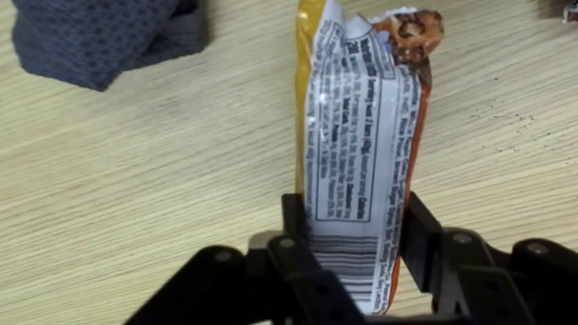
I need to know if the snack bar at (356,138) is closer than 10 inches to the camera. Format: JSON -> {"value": true}
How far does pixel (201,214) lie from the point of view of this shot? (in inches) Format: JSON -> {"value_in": 11.4}
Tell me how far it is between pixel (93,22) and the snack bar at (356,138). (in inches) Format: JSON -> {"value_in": 4.9}
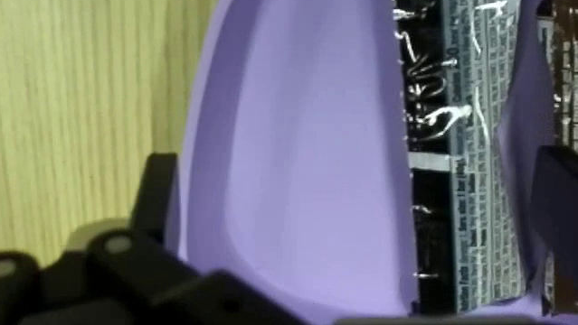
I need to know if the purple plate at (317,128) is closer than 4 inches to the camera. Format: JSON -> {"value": false}
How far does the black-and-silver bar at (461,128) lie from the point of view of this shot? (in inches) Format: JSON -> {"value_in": 8.4}
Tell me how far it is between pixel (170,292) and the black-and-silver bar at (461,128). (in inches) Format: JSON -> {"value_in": 5.5}
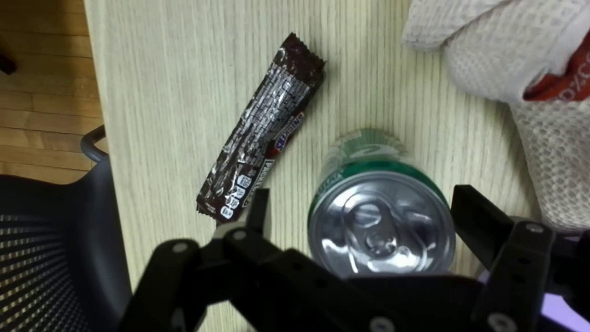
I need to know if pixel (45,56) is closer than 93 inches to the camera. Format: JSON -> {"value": true}
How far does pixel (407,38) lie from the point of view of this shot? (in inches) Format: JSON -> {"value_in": 6.8}
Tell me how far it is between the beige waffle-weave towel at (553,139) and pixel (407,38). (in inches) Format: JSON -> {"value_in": 3.6}
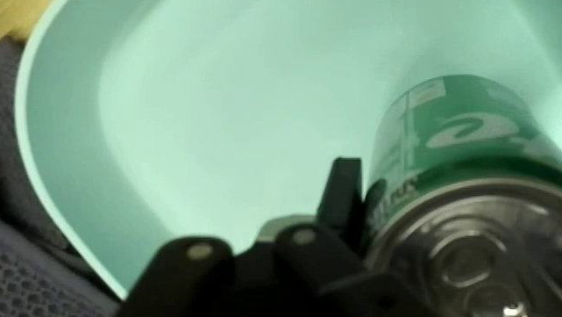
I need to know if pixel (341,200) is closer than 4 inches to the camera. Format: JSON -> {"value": false}
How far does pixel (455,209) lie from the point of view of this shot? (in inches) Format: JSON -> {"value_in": 5.0}
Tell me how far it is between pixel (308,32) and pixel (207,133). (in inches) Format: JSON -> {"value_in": 2.2}
